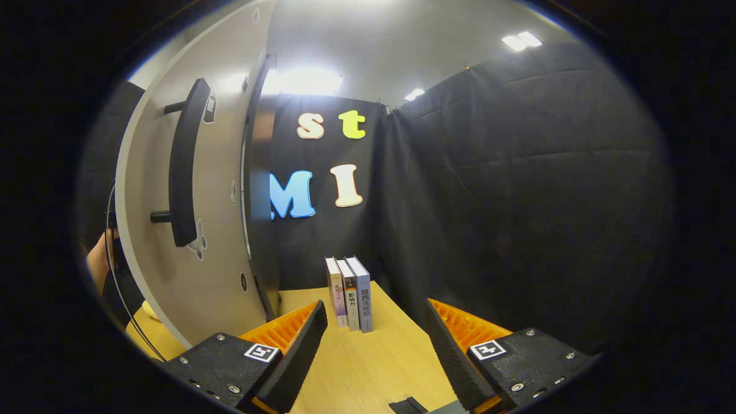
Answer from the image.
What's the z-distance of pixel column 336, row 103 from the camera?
Roughly 120.7 cm.
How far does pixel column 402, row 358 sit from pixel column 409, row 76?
About 306.1 cm.
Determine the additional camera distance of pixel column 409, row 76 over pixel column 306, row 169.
I'd say 101.4 cm.
